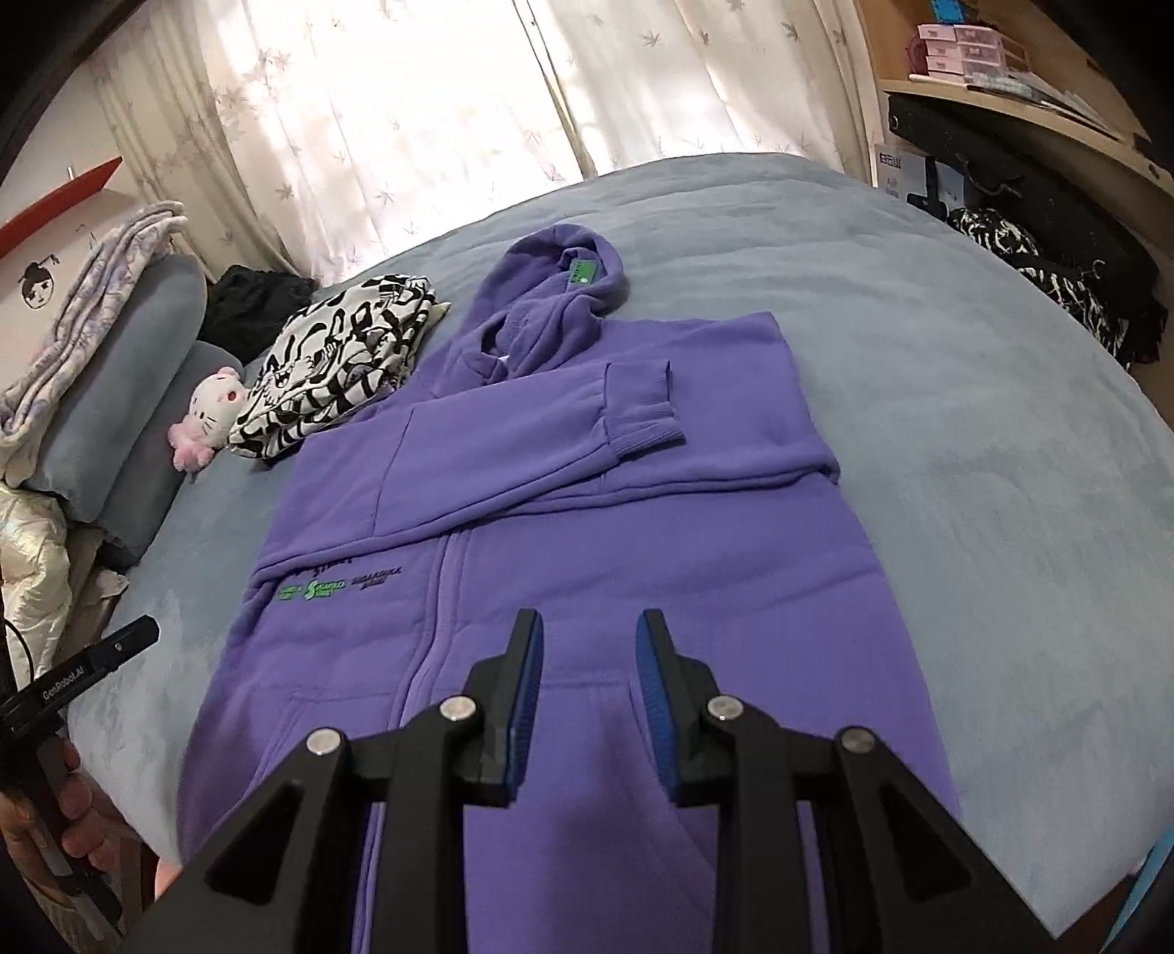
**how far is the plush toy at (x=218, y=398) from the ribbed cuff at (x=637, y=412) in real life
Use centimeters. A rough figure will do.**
80 cm

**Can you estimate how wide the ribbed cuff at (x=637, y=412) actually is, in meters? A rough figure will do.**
0.05 m

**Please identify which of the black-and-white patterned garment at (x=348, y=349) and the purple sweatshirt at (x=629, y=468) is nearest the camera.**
the purple sweatshirt

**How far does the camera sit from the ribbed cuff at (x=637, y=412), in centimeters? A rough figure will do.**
30 cm

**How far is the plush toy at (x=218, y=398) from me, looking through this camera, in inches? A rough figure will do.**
24 in

